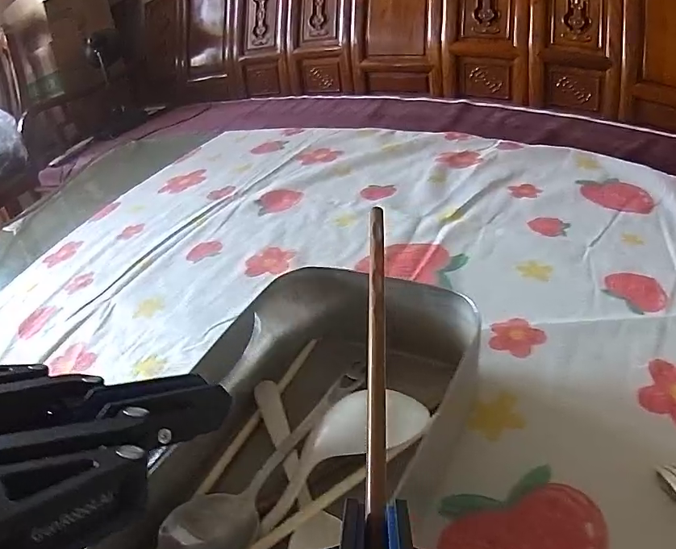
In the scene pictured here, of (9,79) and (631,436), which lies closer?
(631,436)

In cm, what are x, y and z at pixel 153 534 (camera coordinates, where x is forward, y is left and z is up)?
(20.1, 9.1, -11.8)

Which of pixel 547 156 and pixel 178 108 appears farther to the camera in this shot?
pixel 178 108

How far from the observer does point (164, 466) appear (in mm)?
216

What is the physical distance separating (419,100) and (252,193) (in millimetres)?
785

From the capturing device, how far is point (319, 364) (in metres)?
0.295

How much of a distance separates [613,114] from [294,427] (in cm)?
109.2

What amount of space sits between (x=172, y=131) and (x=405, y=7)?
0.731m

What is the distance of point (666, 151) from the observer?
0.806m

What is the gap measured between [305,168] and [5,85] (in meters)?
1.698

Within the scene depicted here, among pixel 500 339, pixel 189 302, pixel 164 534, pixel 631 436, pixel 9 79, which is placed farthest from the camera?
pixel 9 79

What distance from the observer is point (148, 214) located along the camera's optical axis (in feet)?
1.847

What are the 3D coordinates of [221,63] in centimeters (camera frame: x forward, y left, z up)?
(157.1, 39.8, 74.1)

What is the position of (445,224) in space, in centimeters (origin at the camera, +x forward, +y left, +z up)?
(41.8, -9.0, 4.5)

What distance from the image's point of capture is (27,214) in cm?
72.8

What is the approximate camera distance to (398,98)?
3.965ft

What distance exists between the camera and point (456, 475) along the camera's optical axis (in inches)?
8.62

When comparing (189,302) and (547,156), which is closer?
(189,302)

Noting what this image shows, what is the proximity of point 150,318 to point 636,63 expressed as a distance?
111.4 centimetres

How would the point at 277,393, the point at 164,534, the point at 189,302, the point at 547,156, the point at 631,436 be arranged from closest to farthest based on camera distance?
the point at 164,534, the point at 631,436, the point at 277,393, the point at 189,302, the point at 547,156

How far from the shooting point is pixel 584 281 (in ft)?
1.076

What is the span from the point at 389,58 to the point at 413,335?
3.846 ft

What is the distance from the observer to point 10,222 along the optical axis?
0.728 meters
